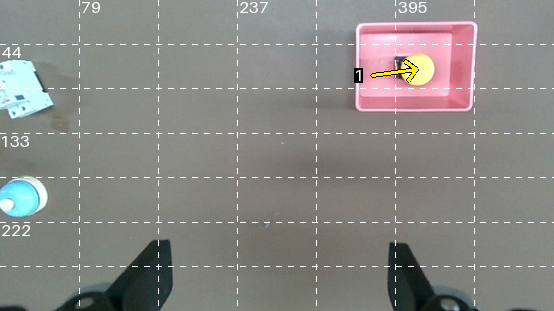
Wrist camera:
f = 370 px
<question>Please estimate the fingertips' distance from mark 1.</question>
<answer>~334 millimeters</answer>
